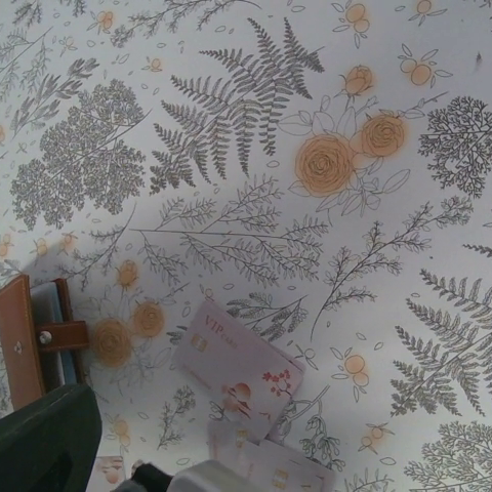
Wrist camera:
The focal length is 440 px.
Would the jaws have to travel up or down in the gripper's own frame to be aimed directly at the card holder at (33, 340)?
Down
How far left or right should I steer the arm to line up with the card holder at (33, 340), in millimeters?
Left by 201 mm
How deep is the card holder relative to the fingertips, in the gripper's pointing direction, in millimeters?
186 mm
